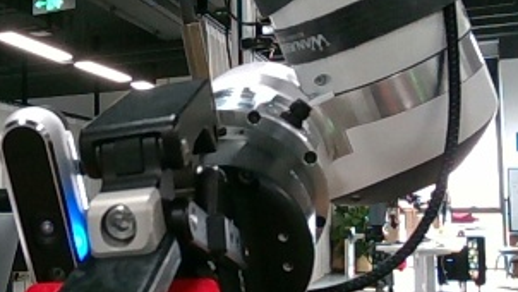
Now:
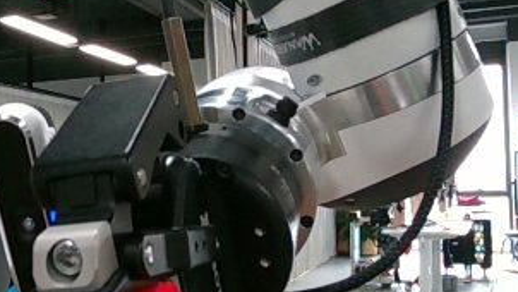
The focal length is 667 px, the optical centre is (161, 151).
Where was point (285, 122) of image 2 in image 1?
moved
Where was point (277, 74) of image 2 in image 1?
moved
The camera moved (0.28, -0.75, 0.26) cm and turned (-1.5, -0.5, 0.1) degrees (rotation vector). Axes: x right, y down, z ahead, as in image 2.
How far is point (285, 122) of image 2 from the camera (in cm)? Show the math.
In image 1: it moved, so can't triangulate
Estimated depth ≈ 31.2 cm
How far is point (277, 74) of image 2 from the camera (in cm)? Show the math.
In image 1: it moved, so can't triangulate
Estimated depth ≈ 34.1 cm
